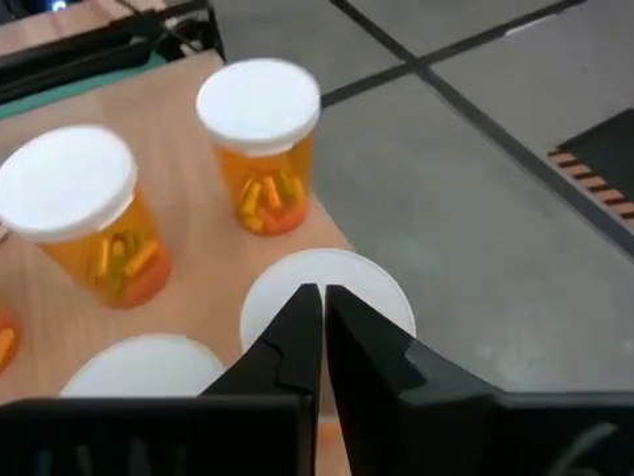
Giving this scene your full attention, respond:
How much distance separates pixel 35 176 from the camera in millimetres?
134

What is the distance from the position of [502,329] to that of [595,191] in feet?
2.117

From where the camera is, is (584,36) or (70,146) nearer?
(70,146)

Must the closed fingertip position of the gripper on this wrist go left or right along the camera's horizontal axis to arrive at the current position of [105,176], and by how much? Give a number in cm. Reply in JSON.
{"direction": "left", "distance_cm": 7.2}

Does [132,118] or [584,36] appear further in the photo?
[584,36]

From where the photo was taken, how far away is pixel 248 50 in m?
1.908

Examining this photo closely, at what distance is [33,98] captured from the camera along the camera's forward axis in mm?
465

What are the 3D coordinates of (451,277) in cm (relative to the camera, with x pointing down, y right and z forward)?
(11.7, 40.1, 131.6)

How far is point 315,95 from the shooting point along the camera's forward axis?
0.514 feet

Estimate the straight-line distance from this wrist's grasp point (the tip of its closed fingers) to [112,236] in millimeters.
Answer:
79

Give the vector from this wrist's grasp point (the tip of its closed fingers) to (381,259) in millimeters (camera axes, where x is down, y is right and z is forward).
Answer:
(49, 192, 1234)

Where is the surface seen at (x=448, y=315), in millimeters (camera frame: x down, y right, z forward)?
(221, 373, 1249)

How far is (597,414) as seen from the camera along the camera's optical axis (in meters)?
0.037

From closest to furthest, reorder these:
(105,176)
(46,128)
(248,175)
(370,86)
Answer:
(105,176) → (248,175) → (46,128) → (370,86)

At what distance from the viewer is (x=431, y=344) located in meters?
1.203

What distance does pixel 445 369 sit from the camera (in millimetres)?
65

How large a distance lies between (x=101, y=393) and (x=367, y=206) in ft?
4.521

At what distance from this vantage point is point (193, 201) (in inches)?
8.31

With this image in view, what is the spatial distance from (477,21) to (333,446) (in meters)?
2.289

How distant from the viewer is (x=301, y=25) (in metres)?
2.017

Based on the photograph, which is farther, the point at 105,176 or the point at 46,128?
the point at 46,128

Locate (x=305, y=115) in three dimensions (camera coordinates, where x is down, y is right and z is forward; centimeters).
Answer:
(-4.3, -0.4, 15.1)

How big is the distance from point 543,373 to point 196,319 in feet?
4.011

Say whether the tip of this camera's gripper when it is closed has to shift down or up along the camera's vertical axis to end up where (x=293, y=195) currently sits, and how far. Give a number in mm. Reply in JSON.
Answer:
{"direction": "up", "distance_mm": 37}

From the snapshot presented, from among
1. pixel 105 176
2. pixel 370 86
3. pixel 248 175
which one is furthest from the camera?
pixel 370 86

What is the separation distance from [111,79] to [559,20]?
2220 mm

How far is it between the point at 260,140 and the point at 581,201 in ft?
5.250
